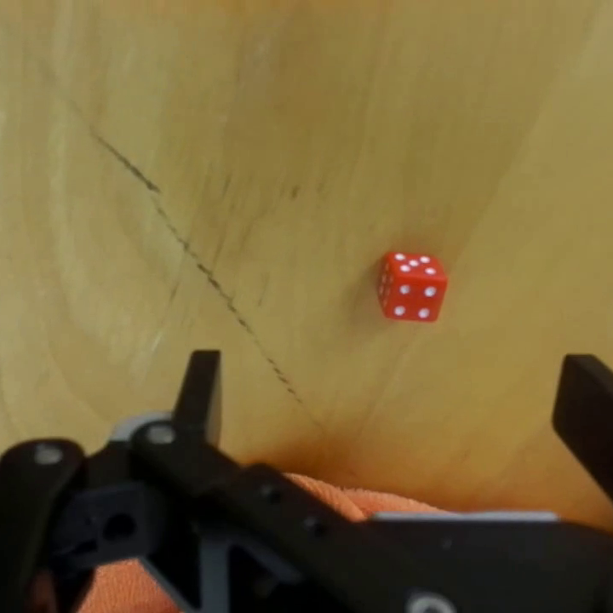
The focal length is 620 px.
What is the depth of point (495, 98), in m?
0.167
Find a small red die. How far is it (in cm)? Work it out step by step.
Pixel: (412, 288)
Opposite edges: (409, 319), (415, 255)
Apparent span = √((415 - 409)² + (319 - 255)²) = 64 px
Actual span ≈ 1.9 cm
Depth = focal length · actual span / apparent span = 620 · 1.9 / 64 = 18.4 cm
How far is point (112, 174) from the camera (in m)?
0.175
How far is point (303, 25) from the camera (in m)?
0.157
